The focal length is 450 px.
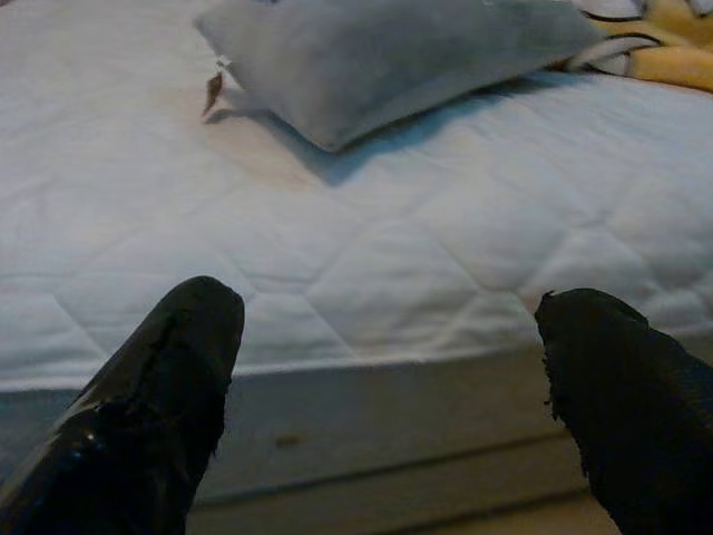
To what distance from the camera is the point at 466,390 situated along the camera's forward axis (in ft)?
1.383

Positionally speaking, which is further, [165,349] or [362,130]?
[362,130]

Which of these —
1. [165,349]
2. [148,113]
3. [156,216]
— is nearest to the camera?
[165,349]

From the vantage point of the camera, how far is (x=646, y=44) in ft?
1.862

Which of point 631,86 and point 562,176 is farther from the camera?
point 631,86

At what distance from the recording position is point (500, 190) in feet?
1.348

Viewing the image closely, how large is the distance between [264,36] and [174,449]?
16.83 inches

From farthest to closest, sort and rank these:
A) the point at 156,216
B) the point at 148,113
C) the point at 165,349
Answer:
the point at 148,113, the point at 156,216, the point at 165,349

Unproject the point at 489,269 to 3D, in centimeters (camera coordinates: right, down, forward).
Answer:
(11.0, 0.5, 37.4)

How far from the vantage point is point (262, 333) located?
0.343 metres

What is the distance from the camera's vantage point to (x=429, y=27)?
41.2 centimetres

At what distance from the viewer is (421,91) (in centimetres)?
42.5

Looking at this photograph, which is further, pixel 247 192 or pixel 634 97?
pixel 634 97

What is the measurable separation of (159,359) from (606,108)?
59.7cm

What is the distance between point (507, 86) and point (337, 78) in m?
0.284

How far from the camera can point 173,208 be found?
0.378 metres

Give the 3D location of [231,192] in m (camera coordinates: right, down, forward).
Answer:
(-0.109, -0.061, 0.393)

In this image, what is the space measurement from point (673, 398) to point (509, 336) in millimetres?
329

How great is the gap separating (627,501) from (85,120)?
0.563 metres

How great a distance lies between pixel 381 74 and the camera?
38.8 cm

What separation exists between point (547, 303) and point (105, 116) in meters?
0.530

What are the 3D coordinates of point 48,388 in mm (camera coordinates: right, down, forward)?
(-217, 88, 317)

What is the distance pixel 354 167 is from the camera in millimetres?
419
